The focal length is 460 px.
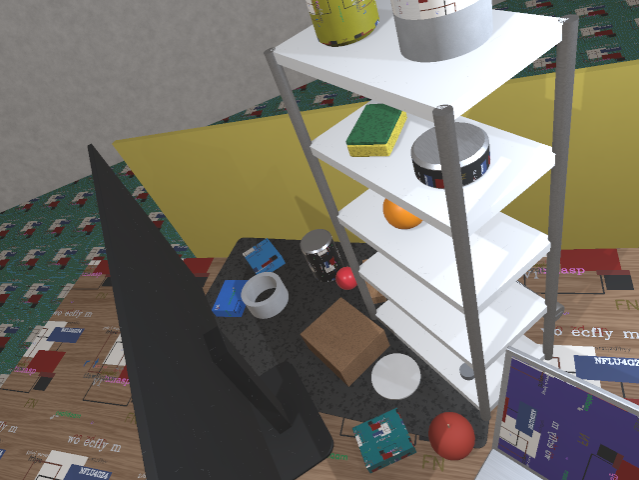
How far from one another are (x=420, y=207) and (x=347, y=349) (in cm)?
43.5

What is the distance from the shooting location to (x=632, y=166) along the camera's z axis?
115.6 centimetres

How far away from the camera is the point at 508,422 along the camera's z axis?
0.663 m

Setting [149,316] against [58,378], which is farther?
[58,378]

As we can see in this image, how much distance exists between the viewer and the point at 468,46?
16.27 inches

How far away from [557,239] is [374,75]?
12.95 inches

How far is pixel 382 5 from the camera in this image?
558 mm

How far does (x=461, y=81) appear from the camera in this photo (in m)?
0.388

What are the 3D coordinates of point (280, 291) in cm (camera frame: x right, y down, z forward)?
(-8.9, 11.6, 103.7)

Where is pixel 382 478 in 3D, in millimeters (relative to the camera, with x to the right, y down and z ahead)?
(103, 388, 748)

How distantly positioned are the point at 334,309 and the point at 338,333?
59 millimetres

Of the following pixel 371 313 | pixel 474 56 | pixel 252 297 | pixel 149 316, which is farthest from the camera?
pixel 252 297

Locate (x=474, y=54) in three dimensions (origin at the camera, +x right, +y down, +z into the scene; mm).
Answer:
(139, -166, 412)

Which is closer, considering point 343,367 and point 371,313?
point 343,367

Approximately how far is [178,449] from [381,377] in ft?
1.817

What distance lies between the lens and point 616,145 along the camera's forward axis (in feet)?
3.689

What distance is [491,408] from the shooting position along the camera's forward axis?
2.499 ft

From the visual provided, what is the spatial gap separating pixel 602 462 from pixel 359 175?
47.0cm

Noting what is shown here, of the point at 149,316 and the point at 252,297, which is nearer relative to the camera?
the point at 149,316

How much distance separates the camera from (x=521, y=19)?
42.9cm

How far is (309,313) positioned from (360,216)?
0.362 m

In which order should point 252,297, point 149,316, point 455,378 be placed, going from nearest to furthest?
point 149,316 < point 455,378 < point 252,297

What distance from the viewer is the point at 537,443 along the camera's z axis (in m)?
0.641
